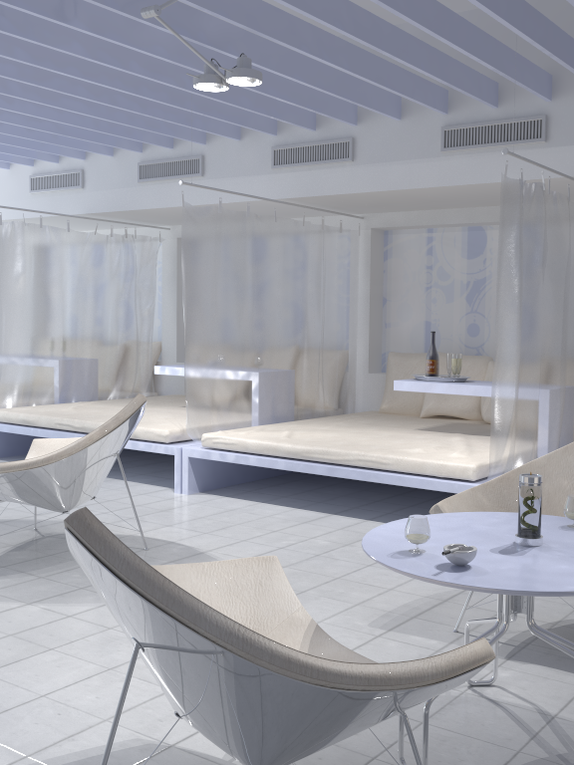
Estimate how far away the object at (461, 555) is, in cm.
215.9
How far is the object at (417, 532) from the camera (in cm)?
227.8
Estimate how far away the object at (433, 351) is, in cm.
578.5
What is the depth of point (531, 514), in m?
2.346
